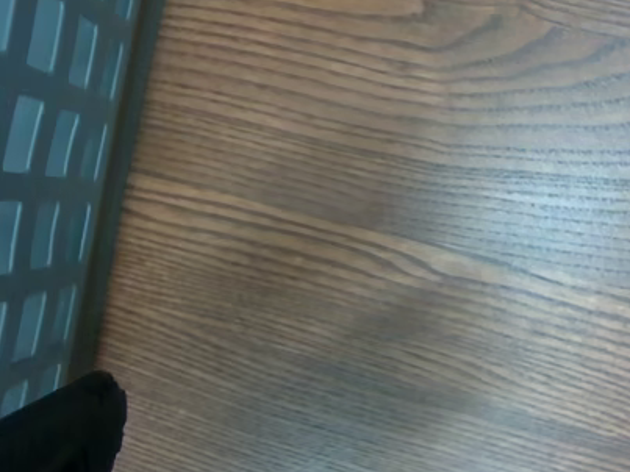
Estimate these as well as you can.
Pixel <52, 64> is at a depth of 19cm.
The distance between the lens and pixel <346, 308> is 26cm.
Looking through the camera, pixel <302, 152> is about 27cm away.
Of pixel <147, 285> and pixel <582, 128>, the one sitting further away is pixel <147, 285>.
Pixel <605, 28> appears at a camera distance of 23cm.
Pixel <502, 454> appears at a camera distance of 25cm.
